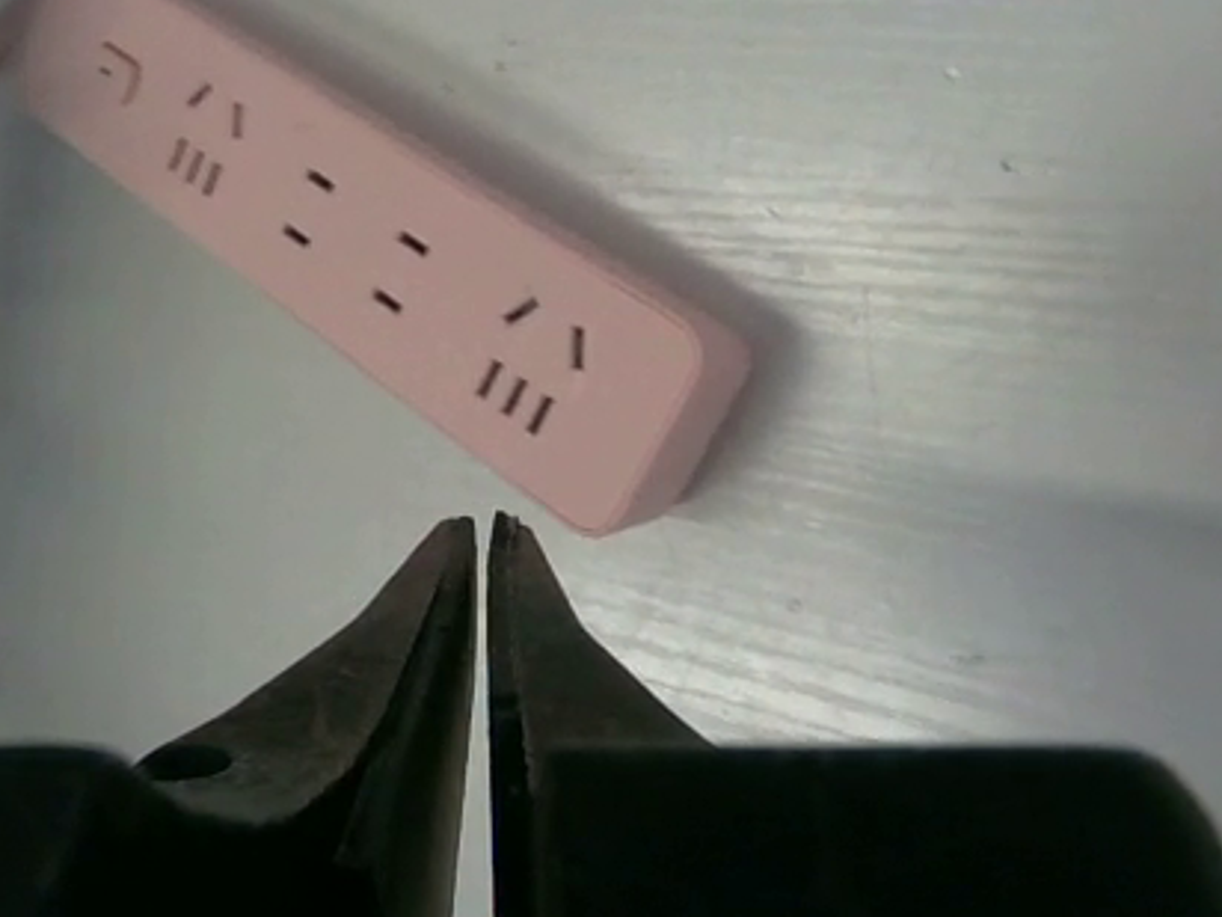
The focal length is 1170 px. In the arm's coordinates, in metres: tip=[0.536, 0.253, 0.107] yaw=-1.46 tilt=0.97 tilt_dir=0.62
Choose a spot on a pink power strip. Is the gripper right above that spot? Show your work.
Pink power strip: pixel (547, 357)
Going straight down, the gripper lands at: (759, 476)
Gap right in the picture ≈ -0.030 m
Gap up in the picture ≈ 0.022 m
Picture right, in the arm's axes = (cos(yaw), sin(yaw)) = (cos(-1.46), sin(-1.46)) = (0.111, -0.994)
Picture up, in the arm's axes = (-sin(yaw), cos(yaw)) = (0.994, 0.111)
Move = gap right * picture right + gap up * picture up = -0.030 * (0.111, -0.994) + 0.022 * (0.994, 0.111) = (0.019, 0.032) m
New position = tip + move = (0.536, 0.253) + (0.019, 0.032) = (0.555, 0.285) m
Length of the move = sqrt(0.019^2 + 0.032^2) = 0.037 m
Lined up (within 0.02 m)? 0.037 >= 0.02, so no
